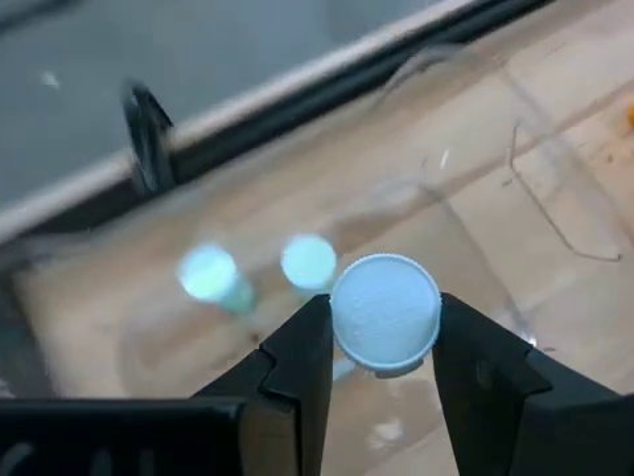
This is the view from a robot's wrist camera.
The range from the camera to the spot at (114, 50) is 132 centimetres.
The range from the camera to the spot at (246, 122) is 29 centimetres.
The range from the camera to the spot at (511, 291) is 26 centimetres.
The range from the camera to the spot at (219, 139) is 28 centimetres.
The range from the camera to the spot at (54, 257) is 28 centimetres.
